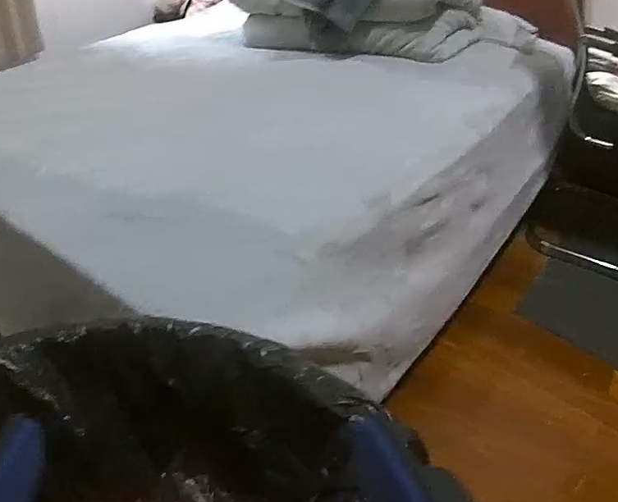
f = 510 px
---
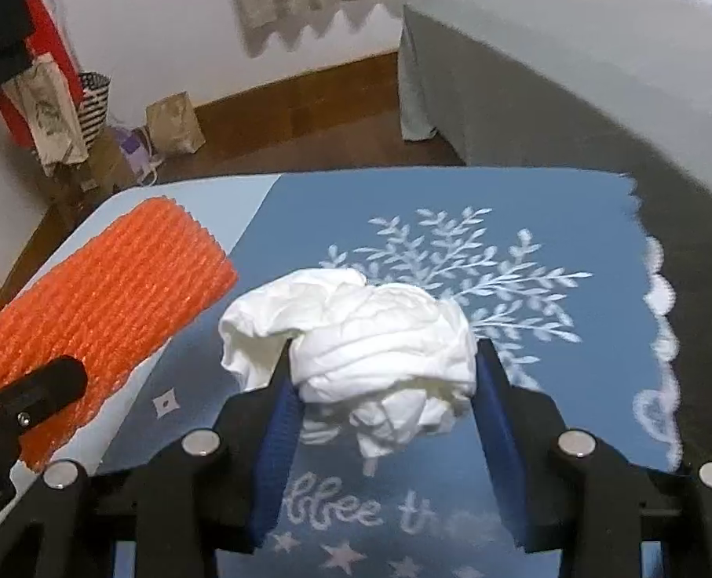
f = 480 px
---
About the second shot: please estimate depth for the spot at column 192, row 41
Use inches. 71.5 inches
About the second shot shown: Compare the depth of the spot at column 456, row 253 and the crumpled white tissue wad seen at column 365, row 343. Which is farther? The spot at column 456, row 253
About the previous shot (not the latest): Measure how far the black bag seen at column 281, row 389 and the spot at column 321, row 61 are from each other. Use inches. 45.3 inches
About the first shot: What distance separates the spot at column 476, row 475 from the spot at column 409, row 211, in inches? 18.0 inches
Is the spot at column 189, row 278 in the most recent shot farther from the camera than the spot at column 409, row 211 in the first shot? No
